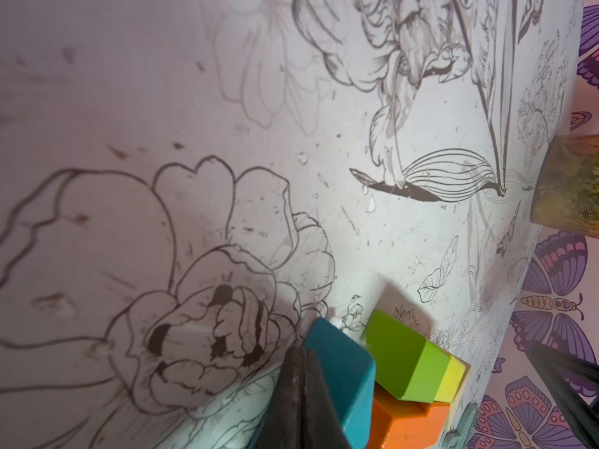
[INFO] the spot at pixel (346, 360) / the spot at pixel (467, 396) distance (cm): 48.1
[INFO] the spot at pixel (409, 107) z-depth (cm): 11.9
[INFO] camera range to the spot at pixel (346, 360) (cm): 9.6
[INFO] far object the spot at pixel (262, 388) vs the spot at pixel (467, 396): spot at pixel (467, 396)
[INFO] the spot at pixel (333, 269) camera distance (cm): 11.1
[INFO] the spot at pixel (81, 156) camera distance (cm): 5.0
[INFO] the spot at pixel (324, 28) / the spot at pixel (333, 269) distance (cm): 8.3
